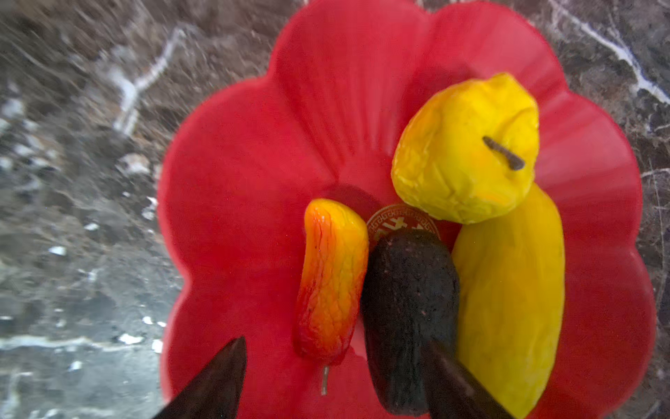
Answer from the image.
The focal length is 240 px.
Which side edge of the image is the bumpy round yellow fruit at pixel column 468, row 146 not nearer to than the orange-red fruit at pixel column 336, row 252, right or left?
left
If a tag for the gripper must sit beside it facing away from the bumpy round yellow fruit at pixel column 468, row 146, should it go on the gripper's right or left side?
left
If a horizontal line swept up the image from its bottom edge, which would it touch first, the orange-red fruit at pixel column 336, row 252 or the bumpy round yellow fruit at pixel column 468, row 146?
the orange-red fruit
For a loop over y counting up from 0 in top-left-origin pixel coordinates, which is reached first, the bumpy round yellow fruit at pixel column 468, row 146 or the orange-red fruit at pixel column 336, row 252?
the bumpy round yellow fruit
